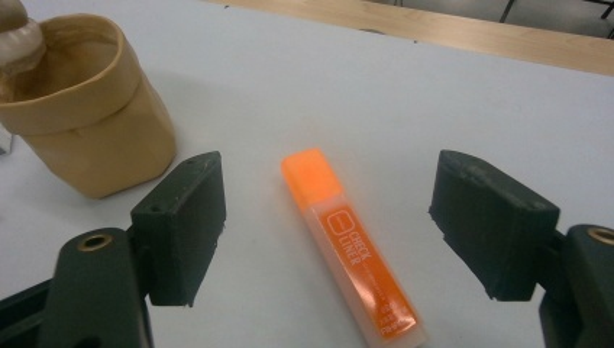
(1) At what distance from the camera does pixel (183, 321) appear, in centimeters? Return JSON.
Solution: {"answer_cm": 15.0}
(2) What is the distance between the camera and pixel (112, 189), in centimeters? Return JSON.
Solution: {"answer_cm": 18.7}
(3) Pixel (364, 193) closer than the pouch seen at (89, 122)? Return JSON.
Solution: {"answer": false}
